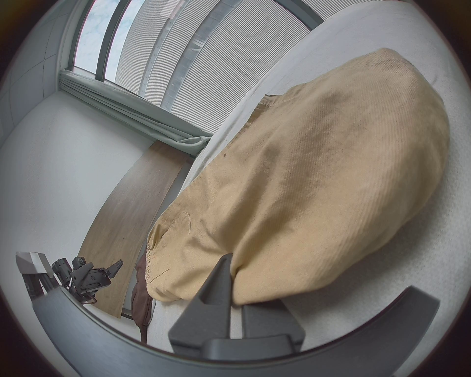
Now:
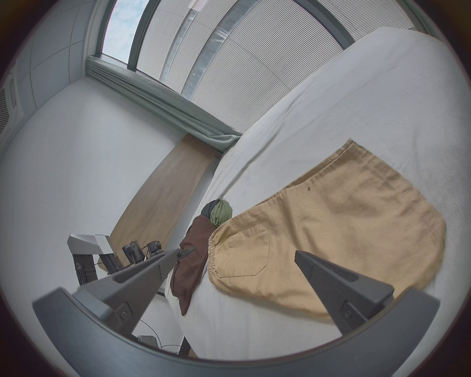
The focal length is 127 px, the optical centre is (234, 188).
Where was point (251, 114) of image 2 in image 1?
[220, 112]
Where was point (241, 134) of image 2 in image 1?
[211, 135]
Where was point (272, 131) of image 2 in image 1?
[234, 119]
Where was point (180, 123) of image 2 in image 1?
[146, 130]
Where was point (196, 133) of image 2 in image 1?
[163, 139]
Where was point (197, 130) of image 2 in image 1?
[165, 135]
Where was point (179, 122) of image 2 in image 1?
[145, 128]
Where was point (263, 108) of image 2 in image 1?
[232, 104]
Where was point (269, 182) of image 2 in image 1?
hidden
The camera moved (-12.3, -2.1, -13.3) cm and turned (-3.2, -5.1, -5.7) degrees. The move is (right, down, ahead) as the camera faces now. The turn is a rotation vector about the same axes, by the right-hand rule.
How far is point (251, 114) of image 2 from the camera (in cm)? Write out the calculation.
Same point in image 1: (220, 112)
Lens distortion: too large to triangulate
Depth by eye ≈ 110.4 cm
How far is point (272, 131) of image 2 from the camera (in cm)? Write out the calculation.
Same point in image 1: (234, 119)
Lens distortion: too large to triangulate
Depth by eye ≈ 60.8 cm
